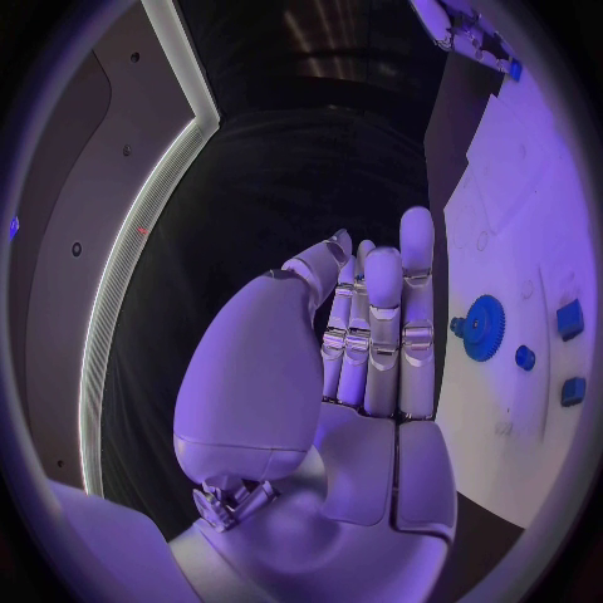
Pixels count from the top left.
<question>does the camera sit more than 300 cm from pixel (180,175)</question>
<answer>no</answer>
